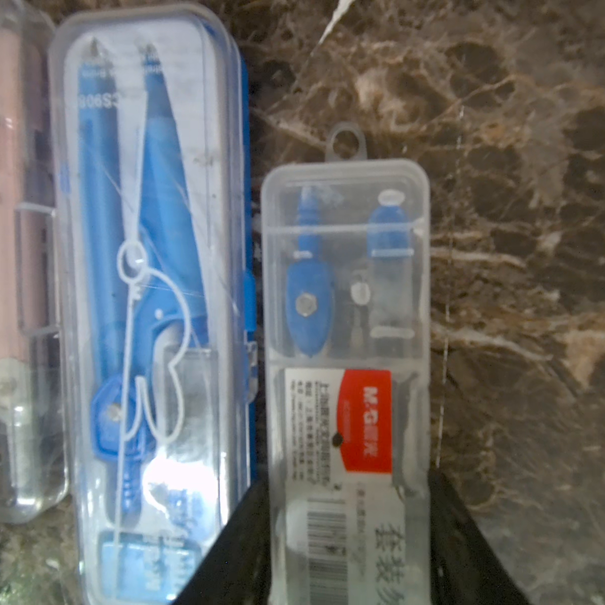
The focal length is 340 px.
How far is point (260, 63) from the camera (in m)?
0.10
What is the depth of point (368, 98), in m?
0.09
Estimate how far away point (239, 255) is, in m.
0.09
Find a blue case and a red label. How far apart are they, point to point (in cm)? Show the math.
Blue case: pixel (146, 68), depth ≈ 8.6 cm
Red label: pixel (365, 427), depth ≈ 8.2 cm
Offset in the image plane ≈ 10.1 cm
Depth offset = 8.6 - 8.2 = 0.4 cm
Total distance = √(offset in the image plane² + depth offset²) = √(10.1² + 0.4²) = 10.1 cm
